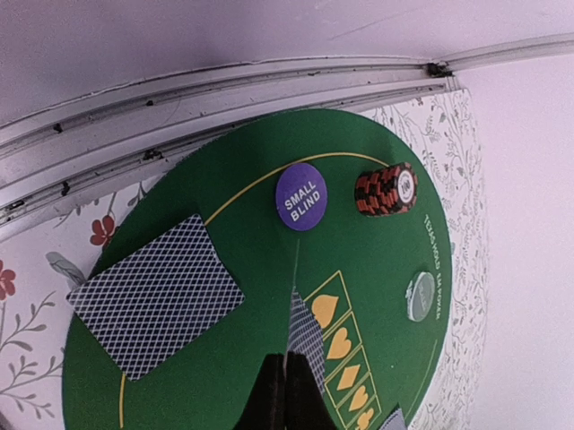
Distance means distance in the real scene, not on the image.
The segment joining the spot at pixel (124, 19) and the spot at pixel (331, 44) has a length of 193 mm.
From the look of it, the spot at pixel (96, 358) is 130 mm from the camera.
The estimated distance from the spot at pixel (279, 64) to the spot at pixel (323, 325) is 231 mm.
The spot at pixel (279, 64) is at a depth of 257 mm.
